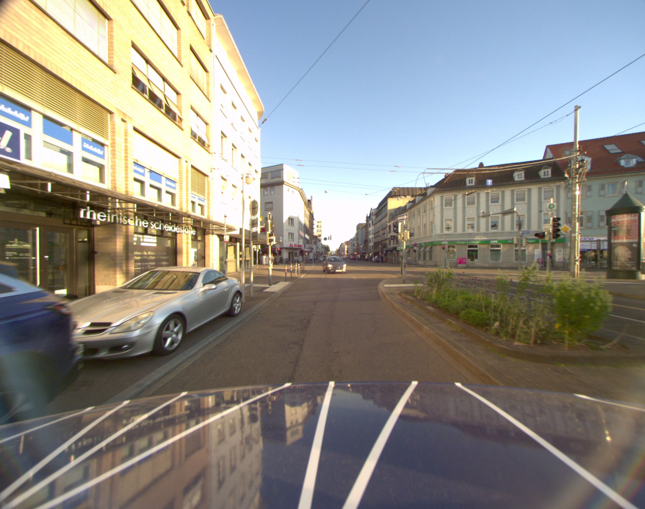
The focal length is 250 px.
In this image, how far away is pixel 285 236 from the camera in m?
49.5

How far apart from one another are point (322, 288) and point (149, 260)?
763 centimetres

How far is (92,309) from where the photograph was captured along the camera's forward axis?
13.0 feet

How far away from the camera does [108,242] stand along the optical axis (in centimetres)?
867

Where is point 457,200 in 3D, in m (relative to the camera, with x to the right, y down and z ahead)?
(19.81, -7.79, 35.31)

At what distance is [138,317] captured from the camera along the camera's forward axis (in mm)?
3788

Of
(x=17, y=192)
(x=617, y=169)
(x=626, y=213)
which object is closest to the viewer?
(x=17, y=192)

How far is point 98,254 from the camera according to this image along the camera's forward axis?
342 inches

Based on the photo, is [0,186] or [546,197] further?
[546,197]

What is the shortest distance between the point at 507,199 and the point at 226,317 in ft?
129

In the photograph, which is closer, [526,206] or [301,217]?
[526,206]

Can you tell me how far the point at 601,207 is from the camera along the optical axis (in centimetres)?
2837

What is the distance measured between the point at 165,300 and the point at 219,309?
129cm

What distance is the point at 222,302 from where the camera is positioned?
18.4 feet

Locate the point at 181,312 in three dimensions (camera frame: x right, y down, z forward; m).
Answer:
(-2.41, 1.00, 4.29)

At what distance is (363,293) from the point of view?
10.1 meters

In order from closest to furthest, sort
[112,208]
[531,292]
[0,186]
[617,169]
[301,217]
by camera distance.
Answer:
1. [531,292]
2. [0,186]
3. [112,208]
4. [617,169]
5. [301,217]

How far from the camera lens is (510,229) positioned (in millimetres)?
32394

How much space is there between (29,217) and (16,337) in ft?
28.1

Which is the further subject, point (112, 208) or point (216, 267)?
point (216, 267)

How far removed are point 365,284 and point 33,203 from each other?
41.0 feet

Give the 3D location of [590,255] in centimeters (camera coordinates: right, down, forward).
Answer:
(3296, 13, 2873)

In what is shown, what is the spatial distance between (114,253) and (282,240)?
40.1 metres
